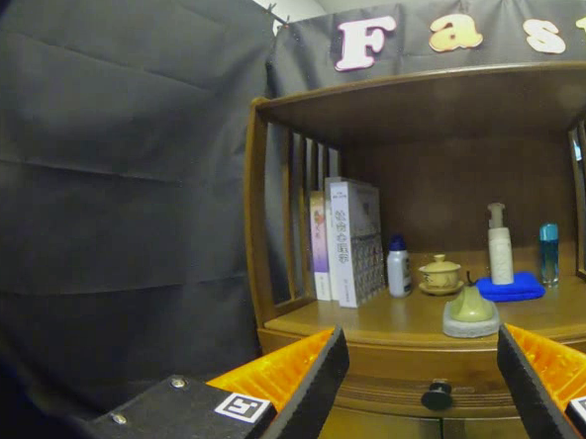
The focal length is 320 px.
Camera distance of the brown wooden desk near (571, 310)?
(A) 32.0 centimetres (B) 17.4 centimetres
A

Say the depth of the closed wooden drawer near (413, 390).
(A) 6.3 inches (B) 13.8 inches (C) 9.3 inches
B

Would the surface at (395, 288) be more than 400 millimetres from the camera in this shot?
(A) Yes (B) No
A

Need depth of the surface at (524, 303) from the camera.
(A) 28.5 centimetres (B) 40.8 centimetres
B

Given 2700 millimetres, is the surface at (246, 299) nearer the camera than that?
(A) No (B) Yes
B

